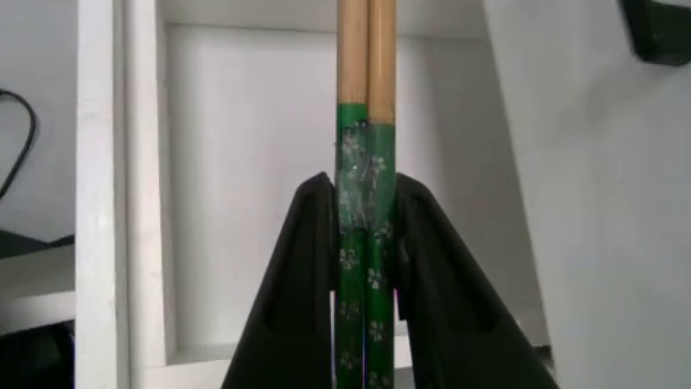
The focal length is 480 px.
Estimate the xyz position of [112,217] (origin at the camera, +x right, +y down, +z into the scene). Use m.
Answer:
(-0.113, 0.011, 0.223)

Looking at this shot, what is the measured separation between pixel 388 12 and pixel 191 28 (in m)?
0.377

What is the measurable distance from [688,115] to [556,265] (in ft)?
0.331

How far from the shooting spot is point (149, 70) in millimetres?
282

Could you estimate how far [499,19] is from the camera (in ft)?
0.985

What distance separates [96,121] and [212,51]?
22.7 centimetres

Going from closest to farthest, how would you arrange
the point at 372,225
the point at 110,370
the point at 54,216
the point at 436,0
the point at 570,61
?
the point at 372,225, the point at 110,370, the point at 570,61, the point at 436,0, the point at 54,216

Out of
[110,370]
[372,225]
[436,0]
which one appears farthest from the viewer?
[436,0]

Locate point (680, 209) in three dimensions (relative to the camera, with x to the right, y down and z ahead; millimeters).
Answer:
(136, 6, 195)

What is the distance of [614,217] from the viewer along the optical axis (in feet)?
0.736

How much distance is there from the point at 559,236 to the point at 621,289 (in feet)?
0.146

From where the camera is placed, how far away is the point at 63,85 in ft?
2.409

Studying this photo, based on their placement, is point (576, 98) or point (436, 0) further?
point (436, 0)

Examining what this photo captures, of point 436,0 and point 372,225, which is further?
point 436,0

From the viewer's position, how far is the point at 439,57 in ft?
1.614

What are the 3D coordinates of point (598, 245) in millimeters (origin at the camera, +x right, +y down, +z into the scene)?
(123, 25, 233)

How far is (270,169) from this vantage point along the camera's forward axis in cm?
42.7

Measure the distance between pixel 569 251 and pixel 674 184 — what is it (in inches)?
2.61

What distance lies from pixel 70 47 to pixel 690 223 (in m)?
0.851

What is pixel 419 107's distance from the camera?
477 mm

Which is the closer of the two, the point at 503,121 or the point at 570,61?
the point at 570,61

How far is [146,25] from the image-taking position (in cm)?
28.8

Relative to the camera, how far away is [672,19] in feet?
0.607
